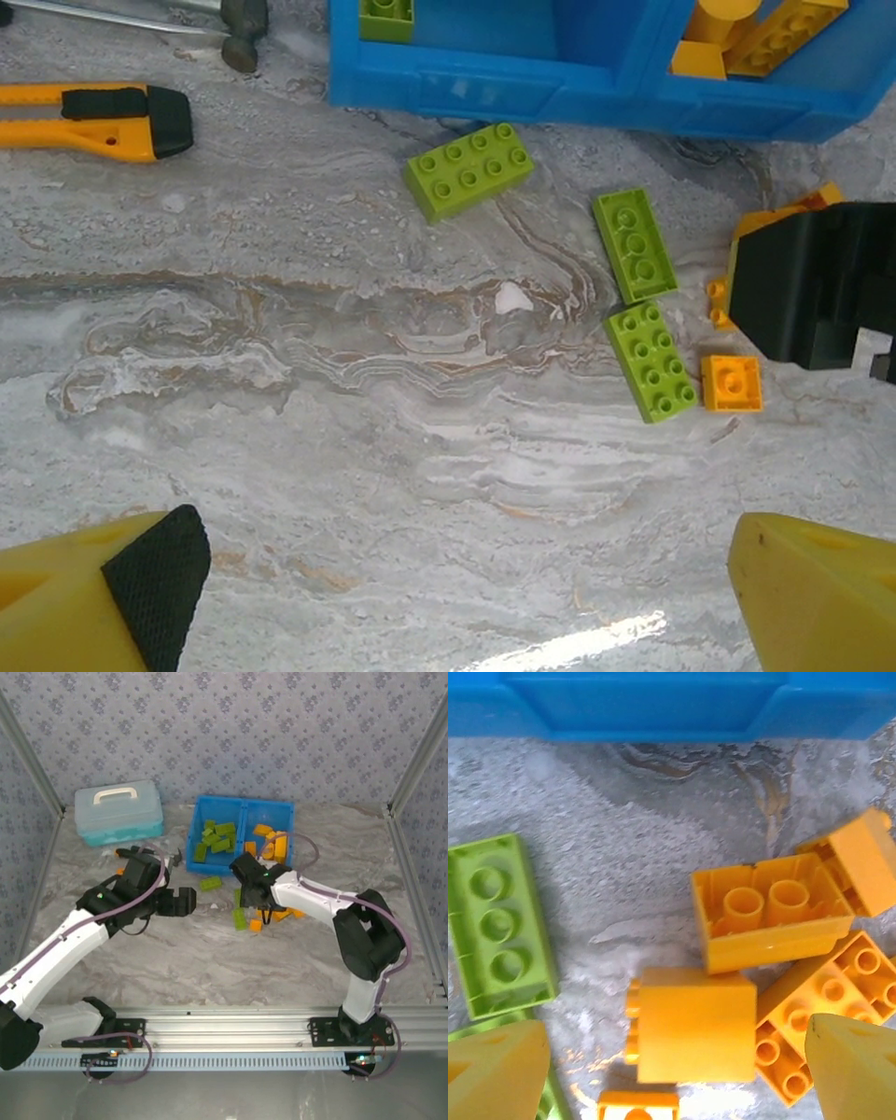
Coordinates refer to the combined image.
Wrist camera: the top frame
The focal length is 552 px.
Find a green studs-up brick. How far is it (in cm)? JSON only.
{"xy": [651, 362], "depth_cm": 30.5}
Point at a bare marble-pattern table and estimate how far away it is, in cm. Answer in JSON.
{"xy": [350, 463], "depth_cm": 26.8}
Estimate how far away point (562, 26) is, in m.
0.330
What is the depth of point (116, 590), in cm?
7.2
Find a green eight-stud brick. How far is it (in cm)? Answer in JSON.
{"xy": [469, 170], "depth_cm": 28.6}
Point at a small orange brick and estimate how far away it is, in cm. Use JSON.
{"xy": [731, 382], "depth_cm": 31.8}
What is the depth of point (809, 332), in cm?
20.9
